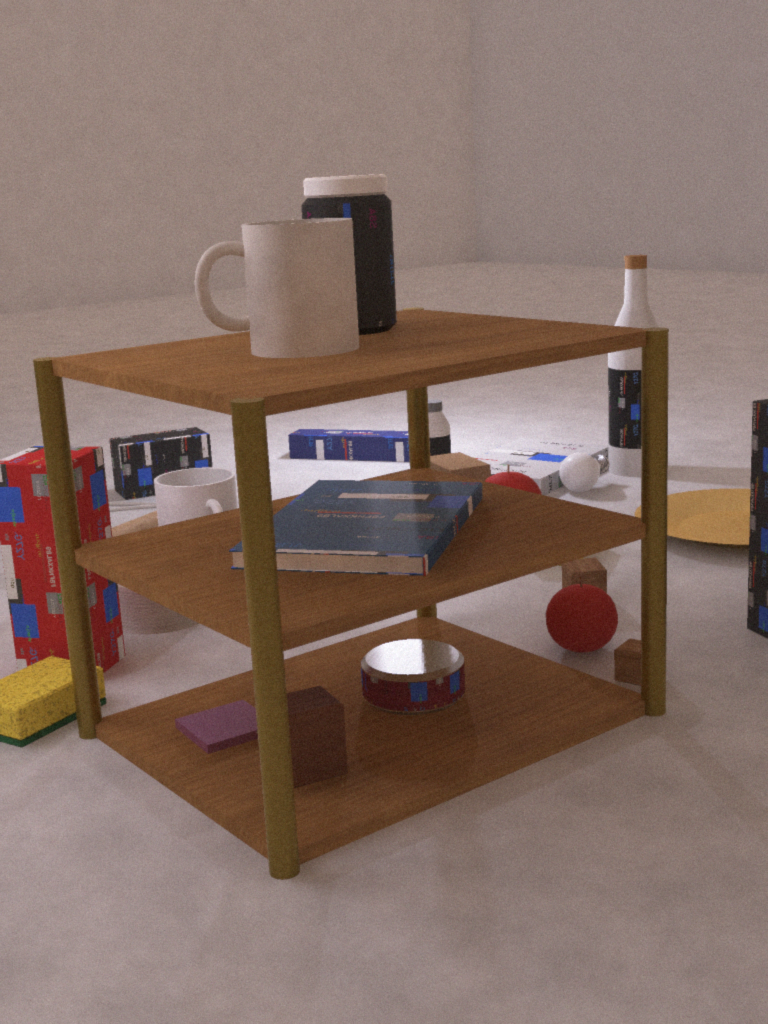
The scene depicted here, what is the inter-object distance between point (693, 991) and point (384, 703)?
1.278 ft

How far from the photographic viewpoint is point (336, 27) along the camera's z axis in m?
5.14

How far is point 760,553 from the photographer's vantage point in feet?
3.82

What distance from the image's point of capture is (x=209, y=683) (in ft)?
3.63

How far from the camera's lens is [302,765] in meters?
0.91

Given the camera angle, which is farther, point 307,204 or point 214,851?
point 307,204

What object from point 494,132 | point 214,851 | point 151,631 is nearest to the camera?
point 214,851

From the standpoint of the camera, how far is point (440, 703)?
3.350 feet

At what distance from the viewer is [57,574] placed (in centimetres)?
112.2

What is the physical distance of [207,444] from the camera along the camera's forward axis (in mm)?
1837

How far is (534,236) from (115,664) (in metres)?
4.57

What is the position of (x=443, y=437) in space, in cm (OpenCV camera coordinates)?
(8.3, -10.4, 178.6)

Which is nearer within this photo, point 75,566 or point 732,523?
point 75,566

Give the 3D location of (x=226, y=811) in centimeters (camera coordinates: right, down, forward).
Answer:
(-10.9, 20.7, 88.3)

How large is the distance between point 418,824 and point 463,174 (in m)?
5.09

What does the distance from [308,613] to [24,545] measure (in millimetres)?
402

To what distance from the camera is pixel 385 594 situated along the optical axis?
854mm
